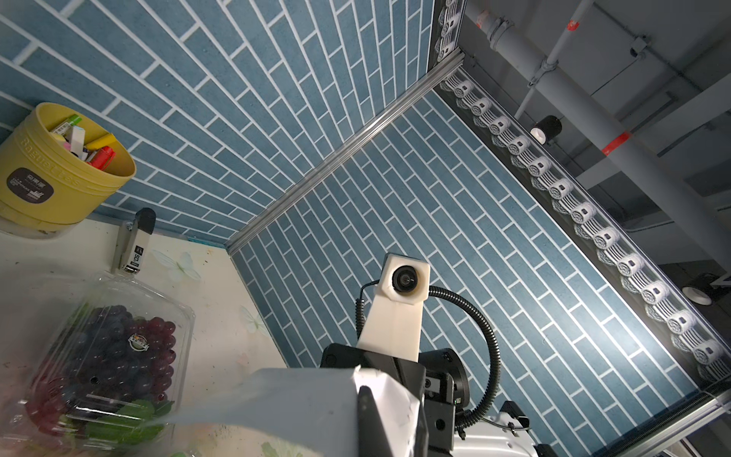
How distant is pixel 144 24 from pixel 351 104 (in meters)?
0.479

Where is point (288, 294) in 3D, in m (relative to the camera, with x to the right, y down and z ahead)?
(-0.224, 0.150, 0.832)

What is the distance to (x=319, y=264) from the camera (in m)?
0.829

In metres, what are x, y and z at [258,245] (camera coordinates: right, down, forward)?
(-0.339, 0.004, 0.877)

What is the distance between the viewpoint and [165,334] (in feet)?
1.250

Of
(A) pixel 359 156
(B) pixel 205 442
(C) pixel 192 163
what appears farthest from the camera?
(A) pixel 359 156

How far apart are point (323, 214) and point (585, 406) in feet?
2.830

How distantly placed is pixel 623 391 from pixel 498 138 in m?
0.697

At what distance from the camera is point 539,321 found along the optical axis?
690mm

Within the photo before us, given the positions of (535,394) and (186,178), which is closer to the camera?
(186,178)

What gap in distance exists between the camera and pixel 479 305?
2.375 feet

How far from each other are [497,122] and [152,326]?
0.951 meters

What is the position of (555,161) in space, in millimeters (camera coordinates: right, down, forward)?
(565, -222, 728)

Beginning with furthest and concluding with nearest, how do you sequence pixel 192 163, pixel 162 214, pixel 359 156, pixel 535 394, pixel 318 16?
pixel 359 156
pixel 535 394
pixel 162 214
pixel 192 163
pixel 318 16

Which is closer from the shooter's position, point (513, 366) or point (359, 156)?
point (513, 366)

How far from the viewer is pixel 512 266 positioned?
0.724 metres

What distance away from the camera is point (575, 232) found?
2.296 ft

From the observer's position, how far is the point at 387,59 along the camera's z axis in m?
0.683

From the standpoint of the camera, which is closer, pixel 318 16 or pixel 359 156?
pixel 318 16

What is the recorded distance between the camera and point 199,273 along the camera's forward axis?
65.1 centimetres

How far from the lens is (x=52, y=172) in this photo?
33.2 cm

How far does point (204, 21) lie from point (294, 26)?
15.6 centimetres

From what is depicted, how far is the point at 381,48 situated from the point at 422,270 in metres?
0.659
